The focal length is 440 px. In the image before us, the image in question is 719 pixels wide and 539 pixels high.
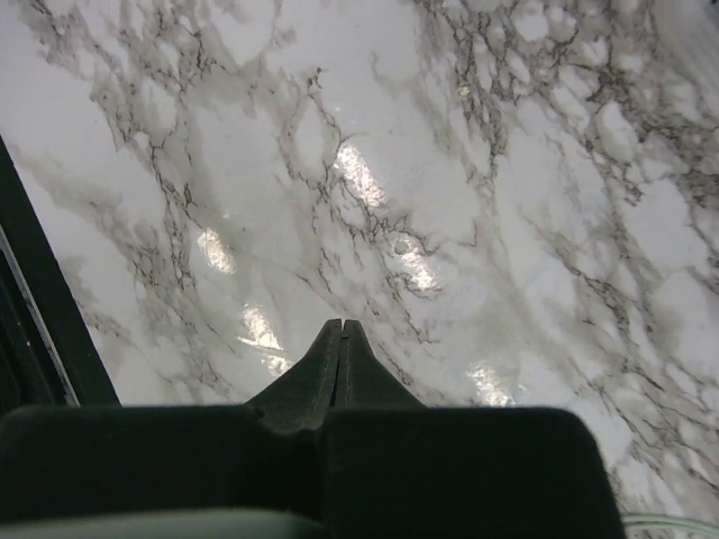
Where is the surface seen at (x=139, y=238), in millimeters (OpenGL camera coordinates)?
(-151, 23, -297)

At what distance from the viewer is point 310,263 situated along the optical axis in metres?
0.287

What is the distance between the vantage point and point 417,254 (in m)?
0.282

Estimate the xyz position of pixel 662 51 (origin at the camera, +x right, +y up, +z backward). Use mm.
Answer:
(196, 144, -285)

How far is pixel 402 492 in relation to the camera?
30 millimetres

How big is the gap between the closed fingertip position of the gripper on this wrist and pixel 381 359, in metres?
0.134

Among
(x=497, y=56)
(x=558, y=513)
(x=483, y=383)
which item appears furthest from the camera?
(x=497, y=56)

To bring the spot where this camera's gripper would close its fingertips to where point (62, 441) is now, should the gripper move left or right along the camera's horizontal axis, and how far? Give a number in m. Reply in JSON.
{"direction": "left", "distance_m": 0.017}

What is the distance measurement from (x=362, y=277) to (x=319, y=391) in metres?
0.198

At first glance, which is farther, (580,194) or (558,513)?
(580,194)

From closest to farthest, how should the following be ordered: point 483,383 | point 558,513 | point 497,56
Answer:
point 558,513
point 483,383
point 497,56

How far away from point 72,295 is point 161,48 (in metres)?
0.184

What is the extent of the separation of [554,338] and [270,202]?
0.201 m

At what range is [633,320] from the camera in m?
0.269

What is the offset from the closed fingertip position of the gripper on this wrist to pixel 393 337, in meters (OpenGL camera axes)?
(0.026, -0.022, -0.129)

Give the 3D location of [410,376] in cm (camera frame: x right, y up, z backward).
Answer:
(3.0, -6.5, -27.5)

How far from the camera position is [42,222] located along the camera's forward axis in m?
0.303

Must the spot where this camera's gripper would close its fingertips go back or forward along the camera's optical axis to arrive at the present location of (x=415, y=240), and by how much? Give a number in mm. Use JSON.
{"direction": "forward", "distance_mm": 134}

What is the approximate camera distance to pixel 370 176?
290 millimetres

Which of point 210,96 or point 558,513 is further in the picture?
point 210,96

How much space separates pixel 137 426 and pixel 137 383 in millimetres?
291

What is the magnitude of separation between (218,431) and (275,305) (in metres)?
0.255

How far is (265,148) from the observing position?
11.70 inches

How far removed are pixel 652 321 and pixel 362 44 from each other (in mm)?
260

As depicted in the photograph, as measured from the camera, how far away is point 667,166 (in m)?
0.277

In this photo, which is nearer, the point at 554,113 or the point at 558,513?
the point at 558,513

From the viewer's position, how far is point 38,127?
0.311 metres
